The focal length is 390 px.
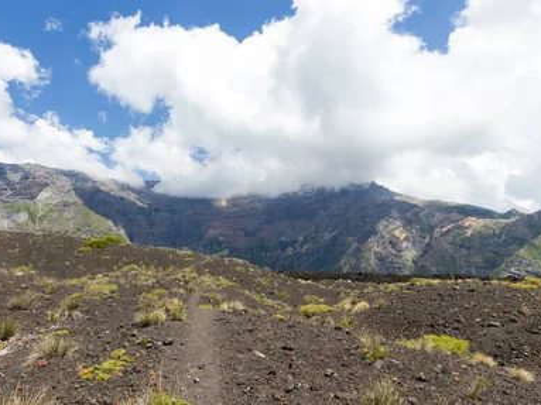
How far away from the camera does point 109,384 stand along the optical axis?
330 inches

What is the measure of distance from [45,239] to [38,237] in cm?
155

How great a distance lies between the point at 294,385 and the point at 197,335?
510 centimetres

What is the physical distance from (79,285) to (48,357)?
48.9ft

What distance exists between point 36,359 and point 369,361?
9133 millimetres

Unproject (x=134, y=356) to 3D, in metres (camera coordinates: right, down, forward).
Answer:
(-3.71, 4.20, 10.34)

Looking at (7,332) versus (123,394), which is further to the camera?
(7,332)

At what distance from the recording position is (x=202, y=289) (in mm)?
25765

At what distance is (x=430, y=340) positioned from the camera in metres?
16.8

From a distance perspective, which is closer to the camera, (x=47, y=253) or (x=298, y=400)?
(x=298, y=400)

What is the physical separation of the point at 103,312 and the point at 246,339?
23.9 ft

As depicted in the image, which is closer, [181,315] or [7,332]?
[7,332]

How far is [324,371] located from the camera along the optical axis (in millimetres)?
10608

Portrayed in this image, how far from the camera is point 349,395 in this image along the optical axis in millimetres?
9197

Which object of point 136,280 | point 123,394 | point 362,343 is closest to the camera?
point 123,394

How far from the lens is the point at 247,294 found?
29.2 m

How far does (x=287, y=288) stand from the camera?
122 feet

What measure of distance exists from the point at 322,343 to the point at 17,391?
29.2ft

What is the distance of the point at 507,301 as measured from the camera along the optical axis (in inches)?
861

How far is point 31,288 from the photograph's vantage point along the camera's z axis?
807 inches

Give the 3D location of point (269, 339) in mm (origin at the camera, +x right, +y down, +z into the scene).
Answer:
(-105, 4612, 13271)

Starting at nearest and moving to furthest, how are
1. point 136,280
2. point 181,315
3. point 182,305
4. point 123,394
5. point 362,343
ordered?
1. point 123,394
2. point 362,343
3. point 181,315
4. point 182,305
5. point 136,280

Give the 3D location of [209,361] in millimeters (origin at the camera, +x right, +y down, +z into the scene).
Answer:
(-1724, 4446, 10799)
